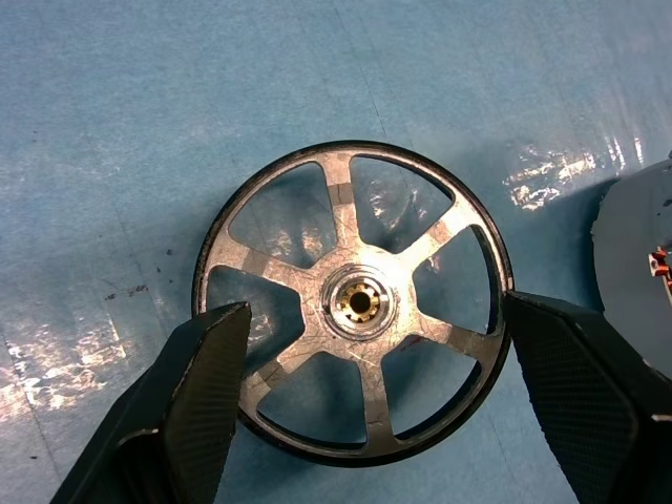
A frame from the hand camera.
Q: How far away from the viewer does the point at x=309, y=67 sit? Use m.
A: The point at x=309, y=67 sits about 0.136 m away.
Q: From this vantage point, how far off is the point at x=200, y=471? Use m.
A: Roughly 0.072 m from the viewpoint.
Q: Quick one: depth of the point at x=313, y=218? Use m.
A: About 0.133 m from the camera.
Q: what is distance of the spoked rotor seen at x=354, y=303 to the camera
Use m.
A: 0.112 m or so.
